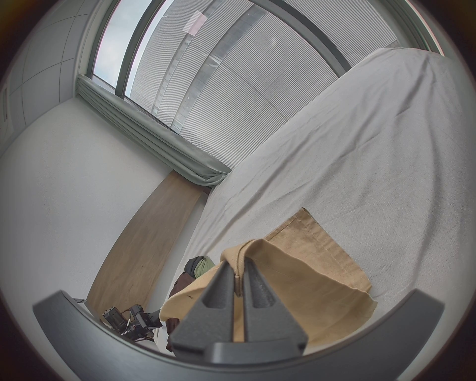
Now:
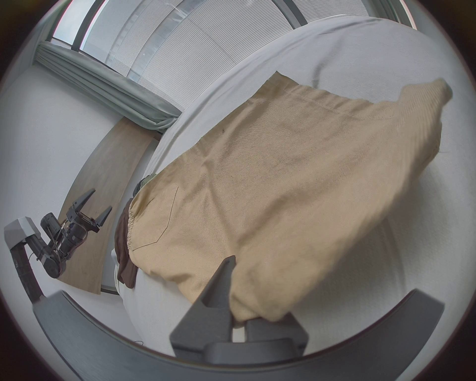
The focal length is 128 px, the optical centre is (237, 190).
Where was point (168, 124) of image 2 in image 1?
[217, 182]
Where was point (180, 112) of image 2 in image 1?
[228, 170]
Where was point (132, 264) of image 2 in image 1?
hidden
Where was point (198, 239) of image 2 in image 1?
out of view
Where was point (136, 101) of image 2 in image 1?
[185, 157]
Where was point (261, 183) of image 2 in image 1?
out of view
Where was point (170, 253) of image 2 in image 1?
out of view
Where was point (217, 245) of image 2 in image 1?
out of view
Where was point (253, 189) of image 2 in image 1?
out of view
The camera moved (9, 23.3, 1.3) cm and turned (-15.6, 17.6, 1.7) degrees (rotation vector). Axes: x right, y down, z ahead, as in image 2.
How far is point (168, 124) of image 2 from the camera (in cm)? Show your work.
Match in image 1: (217, 182)
Lens distortion: too large to triangulate
Estimated depth ≈ 106.2 cm
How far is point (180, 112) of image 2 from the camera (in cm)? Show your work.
Match in image 1: (228, 170)
Lens distortion: too large to triangulate
Estimated depth ≈ 109.5 cm
